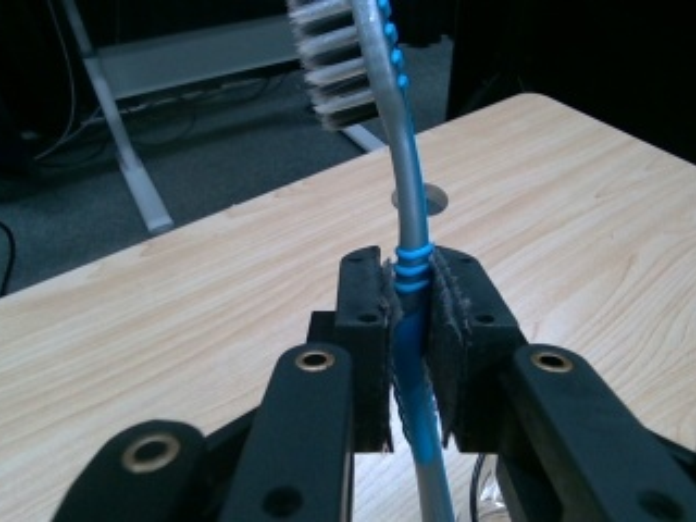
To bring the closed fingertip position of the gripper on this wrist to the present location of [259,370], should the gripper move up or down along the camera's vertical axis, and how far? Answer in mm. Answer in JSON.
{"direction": "down", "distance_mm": 61}

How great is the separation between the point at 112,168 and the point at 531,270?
5.219 ft

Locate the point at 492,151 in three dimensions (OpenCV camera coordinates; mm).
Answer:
(143, -109, 463)

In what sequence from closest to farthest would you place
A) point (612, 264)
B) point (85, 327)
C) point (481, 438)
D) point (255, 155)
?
point (481, 438) < point (85, 327) < point (612, 264) < point (255, 155)

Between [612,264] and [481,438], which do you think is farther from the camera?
[612,264]

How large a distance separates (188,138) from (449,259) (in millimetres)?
1775

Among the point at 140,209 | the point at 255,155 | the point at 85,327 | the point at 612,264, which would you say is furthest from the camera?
the point at 255,155

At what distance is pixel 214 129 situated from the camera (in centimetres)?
176.5

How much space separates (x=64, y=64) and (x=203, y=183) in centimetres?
58.5

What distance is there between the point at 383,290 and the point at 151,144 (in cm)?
178.9

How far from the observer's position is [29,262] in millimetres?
1297

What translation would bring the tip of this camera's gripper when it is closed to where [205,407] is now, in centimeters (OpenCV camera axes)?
(-9.6, 7.9, 16.5)

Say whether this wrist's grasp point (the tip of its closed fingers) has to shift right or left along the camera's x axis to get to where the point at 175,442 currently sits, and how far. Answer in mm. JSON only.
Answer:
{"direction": "left", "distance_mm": 34}

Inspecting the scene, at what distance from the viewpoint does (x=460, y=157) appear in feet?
1.497

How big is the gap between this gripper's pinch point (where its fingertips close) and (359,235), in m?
0.269

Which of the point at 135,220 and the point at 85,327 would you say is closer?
the point at 85,327

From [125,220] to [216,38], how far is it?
0.635 metres

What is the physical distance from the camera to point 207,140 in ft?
5.603

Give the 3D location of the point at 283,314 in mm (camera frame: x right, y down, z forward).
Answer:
(-44, 37, 327)

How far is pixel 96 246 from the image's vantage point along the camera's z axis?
133.5cm

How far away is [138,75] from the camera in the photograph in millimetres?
1440

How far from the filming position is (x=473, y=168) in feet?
1.458

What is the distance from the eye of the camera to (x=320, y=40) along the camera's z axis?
0.089 m

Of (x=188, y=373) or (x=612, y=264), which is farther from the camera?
(x=612, y=264)

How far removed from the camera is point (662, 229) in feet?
1.246

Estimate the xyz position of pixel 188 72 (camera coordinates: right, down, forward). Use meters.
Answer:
(-0.508, -0.599, 1.508)

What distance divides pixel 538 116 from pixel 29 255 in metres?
1.360
